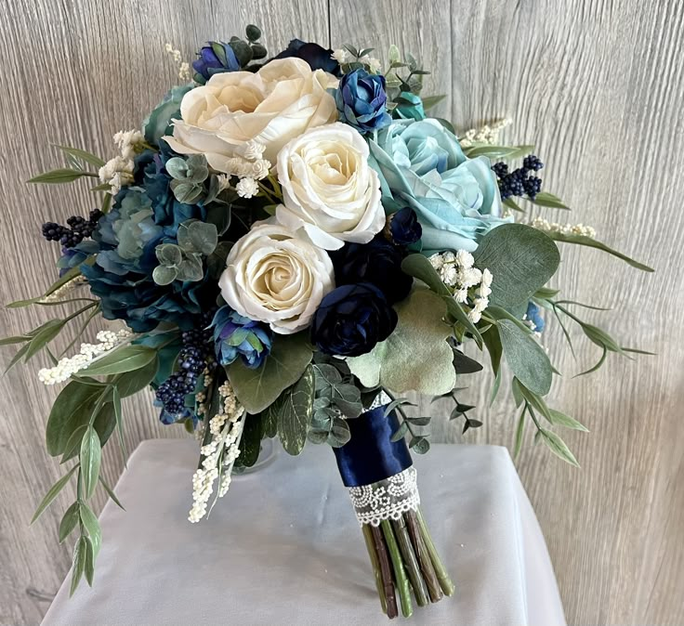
Query: What would you say the width of the teal rose seen at (436,184) is?
Options: 4.4 centimetres | 1.0 centimetres | 9.0 centimetres | 2.1 centimetres
Result: 9.0 centimetres
Query: How far is the white rose seen at (253,110) located from the teal rose seen at (436,184)?
Options: 8.1 centimetres | 12.2 centimetres
Result: 12.2 centimetres
Query: Whats the length of the white rose seen at (253,110)
Options: 23.1 centimetres | 48.5 centimetres | 11.0 centimetres
Result: 11.0 centimetres
Query: The navy satin ribbon wrap: how wide?
Options: 10.9 centimetres | 5.5 centimetres
Result: 5.5 centimetres
